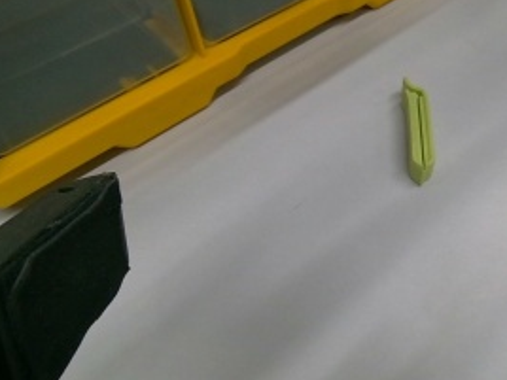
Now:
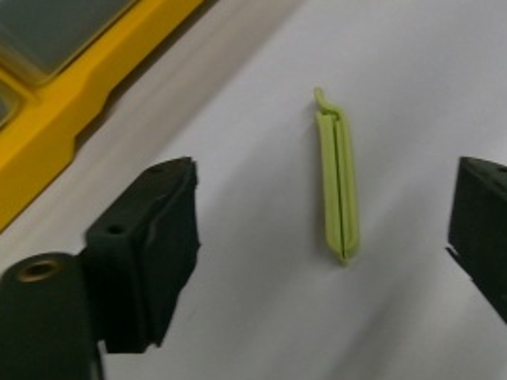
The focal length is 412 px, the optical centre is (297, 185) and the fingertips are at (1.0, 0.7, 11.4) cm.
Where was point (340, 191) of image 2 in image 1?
[421, 136]
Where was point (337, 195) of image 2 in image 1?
[420, 135]
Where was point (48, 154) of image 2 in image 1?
[197, 93]
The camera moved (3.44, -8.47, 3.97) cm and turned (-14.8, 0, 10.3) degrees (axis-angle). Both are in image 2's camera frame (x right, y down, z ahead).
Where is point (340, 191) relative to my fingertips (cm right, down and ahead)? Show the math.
Match in image 1: (421, 136)
Lens distortion: small
Without the rotation = (421, 136) rotated by (14.8, 0, -10.3) degrees = (409, -1)
Shift in y = -1 - 191 = -192 px
Pixels from centre = -1 - 185 = -186 px
Depth = (focal length × move down - pixels from centre × move ahead) / shift = (412 × (-8.47) - (-186) × 3.97) / (-192) = (-3489.64 - (-738.42)) / (-192) = -2751.22 / (-192) = 14.3 cm
Right of the camera = (x - centre x) × depth / focal length = (340 - 297) × 14.3 / 412 = 1.5 cm
Down from the camera = (y - centre y) × depth / focal length = (191 - 185) × 14.3 / 412 = 0.2 cm
From the fingertips = (right, down, depth) - fingertips = (1.5, 0.2, 14.3) - (1.0, 0.7, 11.4) = (0.5, -0.5, 2.9) cm
Is that point where the fingertips would close? no
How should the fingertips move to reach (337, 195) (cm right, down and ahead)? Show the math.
Match in image 1: (420, 135)
Lens distortion: small
Without the rotation = (420, 135) rotated by (14.8, 0, -10.3) degrees = (408, -2)
Shift in y = -2 - 195 = -197 px
Pixels from centre = -2 - 185 = -187 px
Depth = (focal length × move down - pixels from centre × move ahead) / shift = (412 × (-8.47) - (-187) × 3.97) / (-197) = (-3489.64 - (-742.39)) / (-197) = -2747.25 / (-197) = 13.9 cm
Right of the camera = (x - centre x) × depth / focal length = (337 - 297) × 13.9 / 412 = 1.3 cm
Down from the camera = (y - centre y) × depth / focal length = (195 - 185) × 13.9 / 412 = 0.3 cm
From the fingertips = (right, down, depth) - fingertips = (1.3, 0.3, 13.9) - (1.0, 0.7, 11.4) = (0.3, -0.4, 2.5) cm
Is that point where the fingertips would close? no
